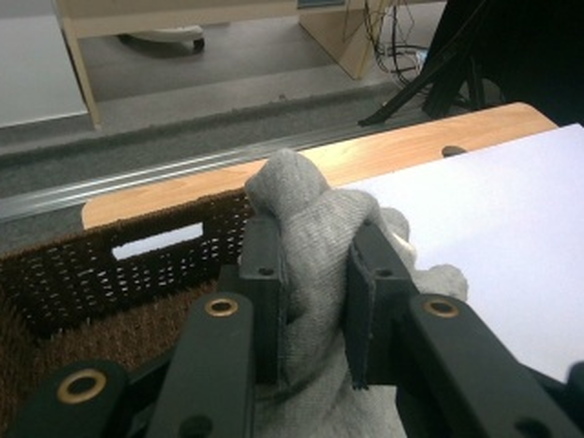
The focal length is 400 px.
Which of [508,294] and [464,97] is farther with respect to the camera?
[464,97]

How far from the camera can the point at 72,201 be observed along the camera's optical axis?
1.25 m

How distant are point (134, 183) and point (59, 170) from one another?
10.63 inches

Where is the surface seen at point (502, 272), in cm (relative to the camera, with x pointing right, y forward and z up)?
(24.9, 47.8, -6.4)

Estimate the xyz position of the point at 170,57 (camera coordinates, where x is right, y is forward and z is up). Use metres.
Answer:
(-0.570, 1.831, 0.758)

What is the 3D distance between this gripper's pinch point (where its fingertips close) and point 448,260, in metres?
0.41

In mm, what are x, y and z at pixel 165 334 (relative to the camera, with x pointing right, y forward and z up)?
(-119, 365, -108)

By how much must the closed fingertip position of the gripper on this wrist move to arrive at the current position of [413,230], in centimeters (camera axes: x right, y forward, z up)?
(14.6, 38.7, -0.7)

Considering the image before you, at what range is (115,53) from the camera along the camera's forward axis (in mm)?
1790

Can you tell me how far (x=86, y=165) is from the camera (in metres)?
1.36

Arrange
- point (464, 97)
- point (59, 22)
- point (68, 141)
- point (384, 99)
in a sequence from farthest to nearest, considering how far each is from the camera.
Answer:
point (384, 99) → point (464, 97) → point (68, 141) → point (59, 22)

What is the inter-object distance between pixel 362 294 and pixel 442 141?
0.64 m

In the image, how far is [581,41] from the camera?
4.077 ft

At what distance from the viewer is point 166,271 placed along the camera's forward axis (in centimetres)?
37.0

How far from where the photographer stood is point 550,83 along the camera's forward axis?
1.38 metres

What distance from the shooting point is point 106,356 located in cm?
34.3

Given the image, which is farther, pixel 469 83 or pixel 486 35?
pixel 469 83

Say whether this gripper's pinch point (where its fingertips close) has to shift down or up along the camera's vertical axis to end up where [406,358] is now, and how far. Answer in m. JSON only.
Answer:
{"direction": "down", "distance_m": 0.018}

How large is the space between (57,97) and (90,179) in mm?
300

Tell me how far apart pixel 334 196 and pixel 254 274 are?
3.6 cm

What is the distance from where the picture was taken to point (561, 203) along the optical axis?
1.869ft

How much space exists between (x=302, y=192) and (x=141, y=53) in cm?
200.3

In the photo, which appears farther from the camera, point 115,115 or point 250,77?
point 250,77

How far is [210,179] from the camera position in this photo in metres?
0.54

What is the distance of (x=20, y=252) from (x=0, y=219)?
1.15 metres

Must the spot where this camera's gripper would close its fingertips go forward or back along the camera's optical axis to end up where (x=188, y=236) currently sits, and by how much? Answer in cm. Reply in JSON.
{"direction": "forward", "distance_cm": 33.4}

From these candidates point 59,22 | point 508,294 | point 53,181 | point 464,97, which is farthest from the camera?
point 464,97
